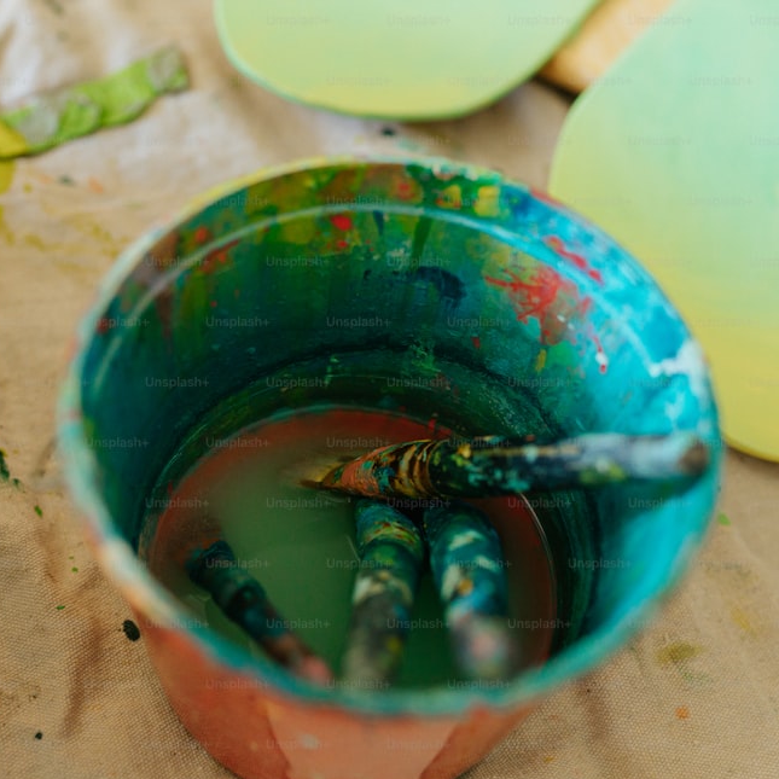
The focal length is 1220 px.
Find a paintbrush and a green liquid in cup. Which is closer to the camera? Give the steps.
Paintbrush: pixel (515, 464), depth ≈ 23.0 cm
Green liquid in cup: pixel (325, 539), depth ≈ 28.9 cm
Depths: 23.0 < 28.9
Answer: paintbrush
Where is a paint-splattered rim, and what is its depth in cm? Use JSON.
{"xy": [240, 658], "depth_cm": 18.6}
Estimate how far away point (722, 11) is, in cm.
37.5
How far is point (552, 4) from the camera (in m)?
0.375
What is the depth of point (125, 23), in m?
0.387
